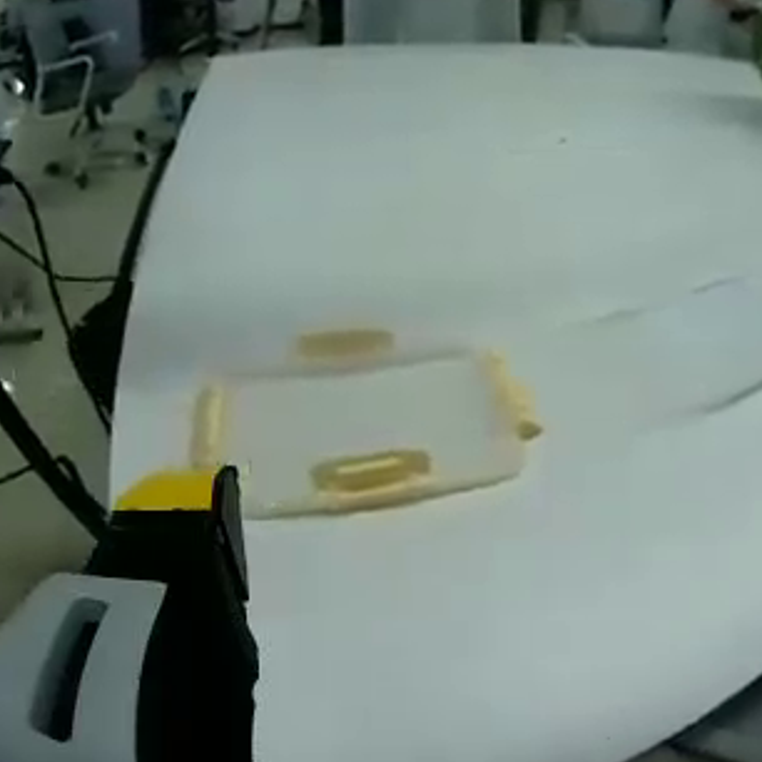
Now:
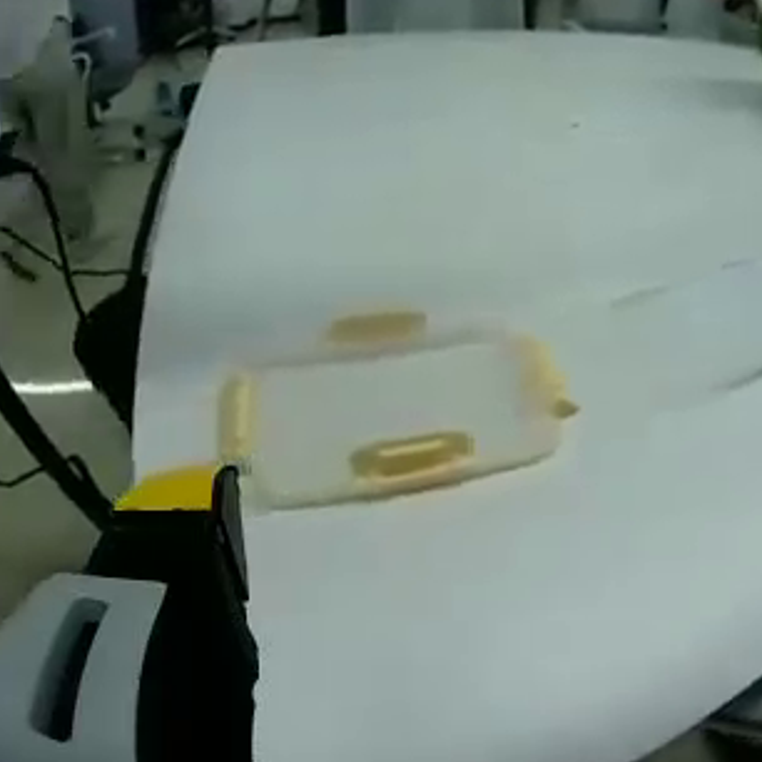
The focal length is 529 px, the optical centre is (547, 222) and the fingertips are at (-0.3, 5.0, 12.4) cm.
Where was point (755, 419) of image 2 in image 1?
[734, 441]
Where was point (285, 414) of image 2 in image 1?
[255, 426]
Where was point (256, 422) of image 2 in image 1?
[226, 433]
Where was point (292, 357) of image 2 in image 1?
[264, 369]
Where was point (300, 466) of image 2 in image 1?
[268, 478]
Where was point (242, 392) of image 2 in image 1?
[215, 403]
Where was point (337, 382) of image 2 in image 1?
[306, 396]
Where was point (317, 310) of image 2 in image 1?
[293, 323]
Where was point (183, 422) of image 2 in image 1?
[159, 429]
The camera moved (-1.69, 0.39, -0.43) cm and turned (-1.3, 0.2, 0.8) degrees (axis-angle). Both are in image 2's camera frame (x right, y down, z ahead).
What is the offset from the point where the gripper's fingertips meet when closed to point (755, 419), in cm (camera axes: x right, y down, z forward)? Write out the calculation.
Match in image 1: (734, 441)
Lens distortion: too large to triangulate
Depth by eye ≈ 30.8 cm
Right of the camera ≈ 13.6 cm
Down from the camera ≈ 12.8 cm
From the fingertips = (right, down, depth) − fingertips = (13.6, 12.8, 30.8) − (-0.3, 5.0, 12.4) = (13.9, 7.8, 18.4) cm
Would the fingertips close on that exact spot? no
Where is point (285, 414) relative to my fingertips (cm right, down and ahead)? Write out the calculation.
Match in image 1: (255, 426)
Lens distortion: too large to triangulate
Depth by eye ≈ 26.4 cm
Right of the camera ≈ -15.1 cm
Down from the camera ≈ 11.1 cm
From the fingertips = (right, down, depth) − fingertips = (-15.1, 11.1, 26.4) − (-0.3, 5.0, 12.4) = (-14.8, 6.1, 14.0) cm
Would the fingertips close on that exact spot? no
